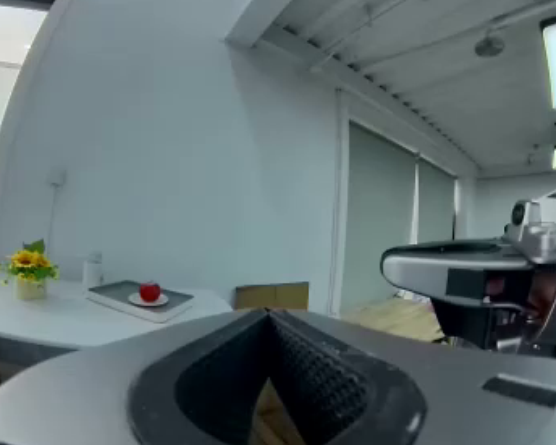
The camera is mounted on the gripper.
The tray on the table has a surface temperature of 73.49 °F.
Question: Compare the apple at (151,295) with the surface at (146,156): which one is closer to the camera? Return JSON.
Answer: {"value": "apple at (151,295)"}

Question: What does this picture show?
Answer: It shows a white-walled room seen past a gray and black device in the foreground, with a white table on the left and another machine on the right.

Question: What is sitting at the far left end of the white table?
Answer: A pot of yellow flowers

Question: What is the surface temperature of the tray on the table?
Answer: The tray's surface temperature is 73.49 °F.

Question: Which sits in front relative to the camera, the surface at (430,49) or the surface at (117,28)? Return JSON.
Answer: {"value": "surface at (117,28)"}

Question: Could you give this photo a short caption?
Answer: A robot's-eye view of a bright white room with a table set against the wall.

